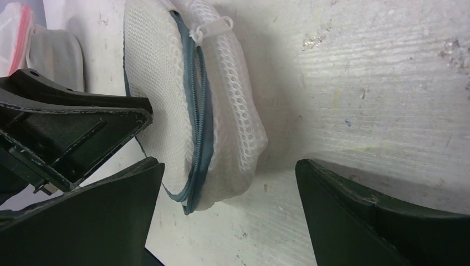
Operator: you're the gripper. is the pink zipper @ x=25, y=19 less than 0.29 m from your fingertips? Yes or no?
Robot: no
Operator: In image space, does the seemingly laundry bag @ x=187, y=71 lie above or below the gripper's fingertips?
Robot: In the shot, the seemingly laundry bag @ x=187, y=71 is above the gripper's fingertips.
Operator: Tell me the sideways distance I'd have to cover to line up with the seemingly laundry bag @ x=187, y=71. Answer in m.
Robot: Around 0.023 m to the left.
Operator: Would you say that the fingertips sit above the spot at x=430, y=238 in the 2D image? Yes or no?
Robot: Yes.
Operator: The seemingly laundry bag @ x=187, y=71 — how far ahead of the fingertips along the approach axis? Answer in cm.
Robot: Roughly 3.2 cm ahead of the tips.
